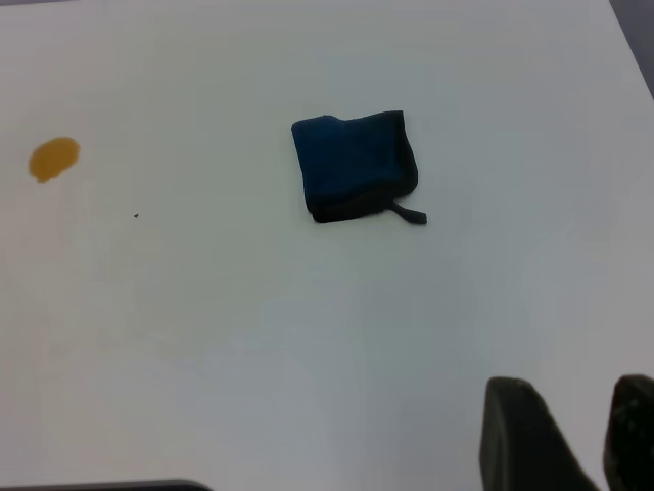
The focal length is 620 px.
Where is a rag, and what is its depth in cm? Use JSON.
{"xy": [354, 163], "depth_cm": 58.6}
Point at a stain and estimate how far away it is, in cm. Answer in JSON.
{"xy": [53, 159], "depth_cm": 62.4}
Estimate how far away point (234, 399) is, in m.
0.485
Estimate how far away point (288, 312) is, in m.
0.522
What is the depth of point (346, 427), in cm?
46.9
